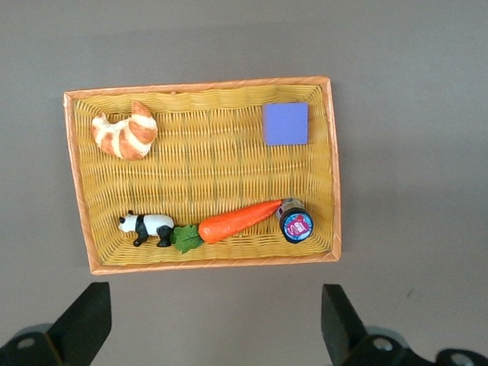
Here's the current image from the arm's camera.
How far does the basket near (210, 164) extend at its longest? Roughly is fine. approximately 397 mm
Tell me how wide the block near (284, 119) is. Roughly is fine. approximately 65 mm
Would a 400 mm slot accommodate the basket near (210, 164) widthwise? yes
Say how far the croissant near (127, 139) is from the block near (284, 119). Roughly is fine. approximately 239 mm
